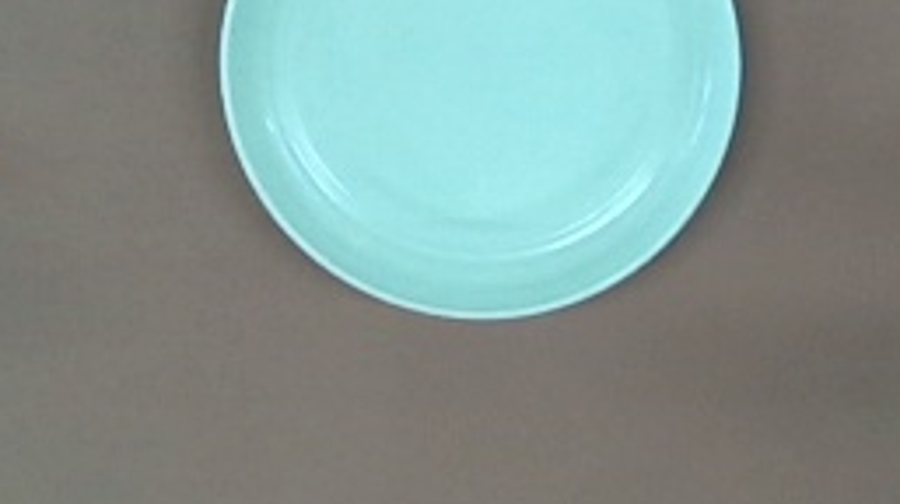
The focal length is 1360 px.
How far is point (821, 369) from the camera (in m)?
0.572
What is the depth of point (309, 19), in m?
0.530
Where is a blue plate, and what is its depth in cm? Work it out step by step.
Pixel: (481, 50)
Edges: (222, 64), (740, 64)
Size in pixels = 740 - 222 = 518 px
Actual size ≈ 19.8 cm
Depth = focal length × actual size / size in pixels = 1360 × 19.8 / 518 = 52.0 cm
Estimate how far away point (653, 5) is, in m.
0.527
